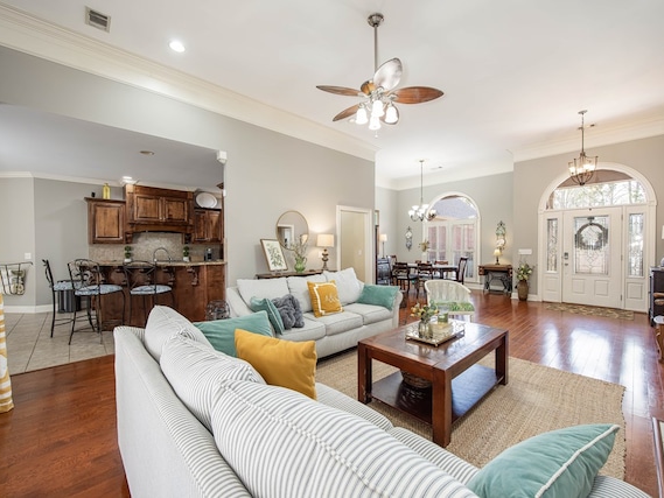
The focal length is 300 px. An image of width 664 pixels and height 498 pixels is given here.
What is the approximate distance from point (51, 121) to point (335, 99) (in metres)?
3.38

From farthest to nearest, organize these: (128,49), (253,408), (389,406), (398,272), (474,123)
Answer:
(398,272) → (474,123) → (128,49) → (389,406) → (253,408)

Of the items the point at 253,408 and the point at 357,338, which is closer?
the point at 253,408

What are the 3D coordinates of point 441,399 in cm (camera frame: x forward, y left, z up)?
(189, -70, -96)

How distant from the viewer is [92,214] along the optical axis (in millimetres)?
6286

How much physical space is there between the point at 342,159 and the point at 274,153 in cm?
153

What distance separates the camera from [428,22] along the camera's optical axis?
2.85 meters

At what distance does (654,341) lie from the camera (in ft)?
12.5

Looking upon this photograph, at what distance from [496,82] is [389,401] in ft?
13.4

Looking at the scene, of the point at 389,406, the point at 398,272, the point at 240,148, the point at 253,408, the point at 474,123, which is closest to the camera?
the point at 253,408

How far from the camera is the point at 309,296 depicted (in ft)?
11.7

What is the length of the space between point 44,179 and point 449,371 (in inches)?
313

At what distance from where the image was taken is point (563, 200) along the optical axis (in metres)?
6.32

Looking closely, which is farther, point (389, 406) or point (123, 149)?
point (123, 149)

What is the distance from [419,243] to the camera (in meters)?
9.38

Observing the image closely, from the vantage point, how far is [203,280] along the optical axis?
446 centimetres

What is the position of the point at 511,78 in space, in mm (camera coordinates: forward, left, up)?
(3784, -2304, 2180)

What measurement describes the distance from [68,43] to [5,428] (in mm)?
3499

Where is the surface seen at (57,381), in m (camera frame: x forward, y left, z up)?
(2.87, 2.62, -1.27)

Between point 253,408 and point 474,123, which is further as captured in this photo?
point 474,123

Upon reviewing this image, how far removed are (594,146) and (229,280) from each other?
7.16 meters

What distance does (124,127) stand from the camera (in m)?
3.42

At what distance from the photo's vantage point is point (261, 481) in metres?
0.61
